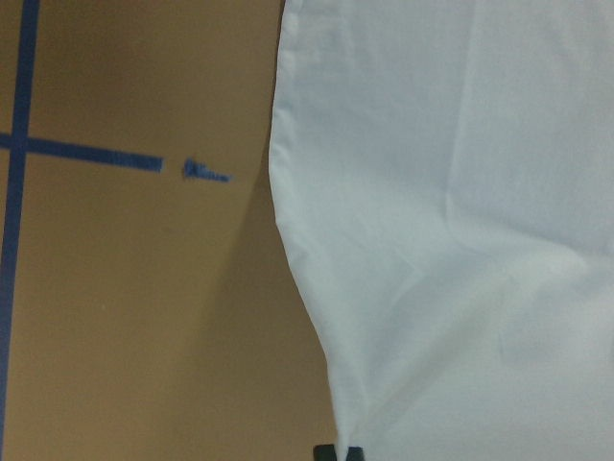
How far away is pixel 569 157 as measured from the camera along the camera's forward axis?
34.8 cm

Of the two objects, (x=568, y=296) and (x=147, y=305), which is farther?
(x=568, y=296)

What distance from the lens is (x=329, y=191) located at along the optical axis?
32.5cm

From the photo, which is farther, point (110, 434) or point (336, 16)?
point (110, 434)

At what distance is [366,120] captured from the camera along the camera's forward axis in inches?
12.66

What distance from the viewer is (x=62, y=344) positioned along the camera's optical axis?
0.317 meters

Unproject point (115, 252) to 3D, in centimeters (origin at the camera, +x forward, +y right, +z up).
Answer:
(31.2, -13.4, -1.3)

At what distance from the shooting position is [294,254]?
0.317 metres

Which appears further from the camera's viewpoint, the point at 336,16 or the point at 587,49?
the point at 587,49

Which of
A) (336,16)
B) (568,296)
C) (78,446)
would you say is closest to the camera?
(336,16)

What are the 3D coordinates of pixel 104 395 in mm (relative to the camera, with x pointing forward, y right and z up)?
(327, -149, -119)

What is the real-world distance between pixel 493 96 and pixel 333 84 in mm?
121

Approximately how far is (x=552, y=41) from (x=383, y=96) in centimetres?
13.6

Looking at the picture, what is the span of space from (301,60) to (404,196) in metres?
0.122

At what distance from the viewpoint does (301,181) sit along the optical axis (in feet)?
1.056

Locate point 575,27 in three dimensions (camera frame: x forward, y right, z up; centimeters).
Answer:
(33.2, 20.0, 15.4)

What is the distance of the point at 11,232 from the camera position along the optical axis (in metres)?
0.300

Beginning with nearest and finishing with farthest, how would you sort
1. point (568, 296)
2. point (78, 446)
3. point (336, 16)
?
point (336, 16) < point (78, 446) < point (568, 296)

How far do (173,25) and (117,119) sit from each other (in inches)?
2.86

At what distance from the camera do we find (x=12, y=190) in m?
0.296

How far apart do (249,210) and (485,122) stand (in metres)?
0.188

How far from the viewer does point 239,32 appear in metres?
0.302

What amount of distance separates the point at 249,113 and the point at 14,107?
0.152 metres
